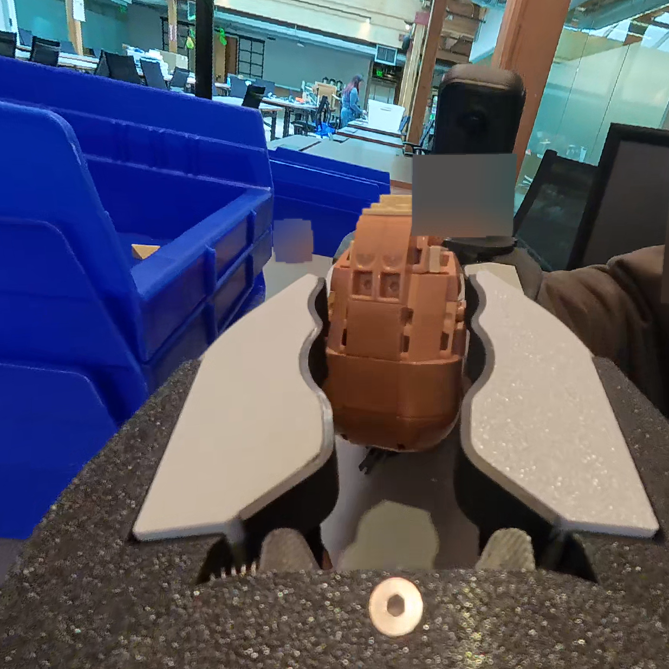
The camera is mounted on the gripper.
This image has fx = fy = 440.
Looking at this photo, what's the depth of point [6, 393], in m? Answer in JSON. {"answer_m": 0.166}
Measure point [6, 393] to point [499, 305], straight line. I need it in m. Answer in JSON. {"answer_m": 0.163}
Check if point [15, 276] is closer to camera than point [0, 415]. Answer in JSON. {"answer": true}
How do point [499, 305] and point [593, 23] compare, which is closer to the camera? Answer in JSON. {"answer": "point [499, 305]"}
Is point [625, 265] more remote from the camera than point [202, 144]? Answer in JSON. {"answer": true}
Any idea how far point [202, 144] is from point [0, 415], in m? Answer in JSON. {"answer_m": 0.213}
